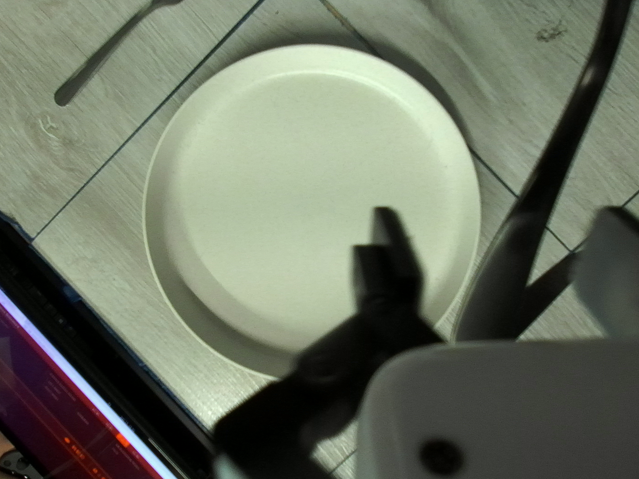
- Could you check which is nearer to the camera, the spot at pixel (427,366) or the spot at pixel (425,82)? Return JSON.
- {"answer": "spot at pixel (427,366)"}
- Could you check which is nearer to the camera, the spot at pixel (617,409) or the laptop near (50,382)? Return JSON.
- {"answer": "spot at pixel (617,409)"}
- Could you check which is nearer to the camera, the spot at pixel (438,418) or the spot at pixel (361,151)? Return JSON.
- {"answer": "spot at pixel (438,418)"}
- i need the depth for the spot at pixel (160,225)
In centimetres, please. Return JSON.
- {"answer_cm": 37.4}
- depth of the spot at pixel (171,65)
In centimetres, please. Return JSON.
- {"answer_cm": 38.0}
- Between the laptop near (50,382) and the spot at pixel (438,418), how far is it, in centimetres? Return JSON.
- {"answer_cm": 42.7}
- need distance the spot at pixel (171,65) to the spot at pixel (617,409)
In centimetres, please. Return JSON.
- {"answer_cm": 38.6}
